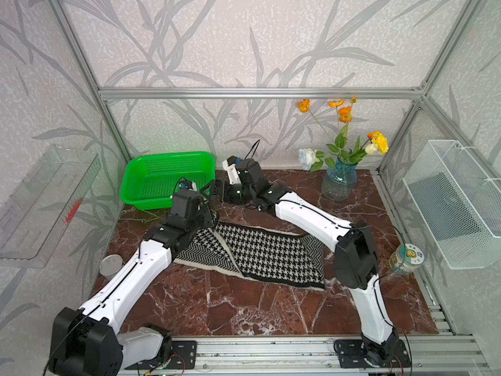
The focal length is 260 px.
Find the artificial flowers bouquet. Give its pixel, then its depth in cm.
(342, 147), 94.1 cm
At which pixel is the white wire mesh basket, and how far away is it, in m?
(436, 180), 0.944 m
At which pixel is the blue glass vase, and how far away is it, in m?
(338, 181), 1.035 m
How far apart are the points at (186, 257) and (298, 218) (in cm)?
50.6
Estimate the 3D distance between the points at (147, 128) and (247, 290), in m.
0.764
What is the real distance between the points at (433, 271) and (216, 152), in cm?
98.2
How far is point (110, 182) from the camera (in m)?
1.098
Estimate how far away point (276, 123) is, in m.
1.096
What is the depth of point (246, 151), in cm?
121.2
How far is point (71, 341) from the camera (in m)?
0.433
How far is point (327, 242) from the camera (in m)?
0.575
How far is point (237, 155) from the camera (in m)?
1.219
